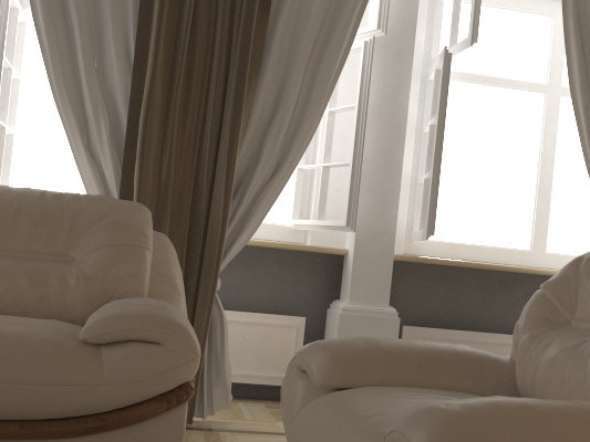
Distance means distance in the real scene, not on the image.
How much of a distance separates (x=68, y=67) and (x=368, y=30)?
1.39 m

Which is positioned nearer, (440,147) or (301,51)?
(301,51)

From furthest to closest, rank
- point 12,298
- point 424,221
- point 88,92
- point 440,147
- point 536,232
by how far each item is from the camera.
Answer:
point 536,232, point 424,221, point 440,147, point 88,92, point 12,298

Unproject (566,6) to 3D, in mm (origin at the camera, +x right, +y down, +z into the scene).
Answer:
(1260, -1001, 4506)

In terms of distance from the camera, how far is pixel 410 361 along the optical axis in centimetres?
237

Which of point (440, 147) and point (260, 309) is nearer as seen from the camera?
point (440, 147)

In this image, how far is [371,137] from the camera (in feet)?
15.5

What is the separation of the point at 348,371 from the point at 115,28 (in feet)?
7.71

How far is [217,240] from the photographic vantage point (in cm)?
412

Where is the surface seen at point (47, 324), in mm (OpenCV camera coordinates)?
(-729, 305, 2939)

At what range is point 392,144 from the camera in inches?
186

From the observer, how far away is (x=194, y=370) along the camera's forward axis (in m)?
2.85

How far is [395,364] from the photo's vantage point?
235 cm

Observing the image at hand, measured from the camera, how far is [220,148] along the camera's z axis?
4180 mm

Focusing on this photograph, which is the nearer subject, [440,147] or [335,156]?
[440,147]

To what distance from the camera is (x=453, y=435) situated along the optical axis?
1414 mm

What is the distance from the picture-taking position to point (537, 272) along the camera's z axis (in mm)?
4965

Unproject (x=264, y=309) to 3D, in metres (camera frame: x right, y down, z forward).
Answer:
(-0.16, 0.45, 4.99)

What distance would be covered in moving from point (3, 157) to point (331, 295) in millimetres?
1752

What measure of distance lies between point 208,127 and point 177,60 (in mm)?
307

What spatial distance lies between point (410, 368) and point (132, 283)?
4.29 ft

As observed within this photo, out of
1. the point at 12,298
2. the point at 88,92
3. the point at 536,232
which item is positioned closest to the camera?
the point at 12,298

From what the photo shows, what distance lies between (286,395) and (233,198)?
1927 mm
